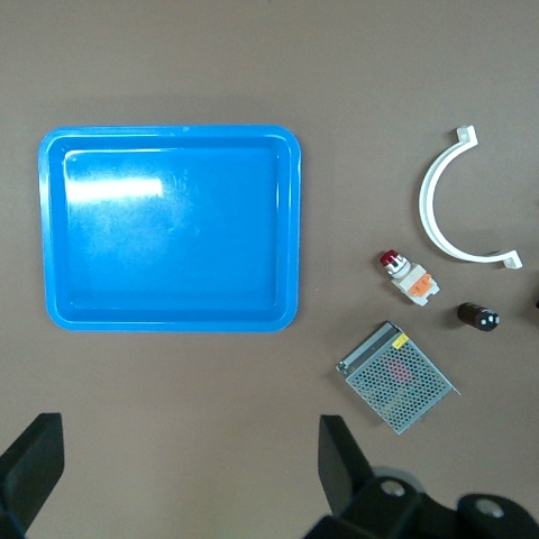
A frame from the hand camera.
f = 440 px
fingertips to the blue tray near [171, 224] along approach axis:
43.3 centimeters.
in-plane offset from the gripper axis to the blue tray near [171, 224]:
Left: 5.4 centimeters, up: 9.2 centimeters.
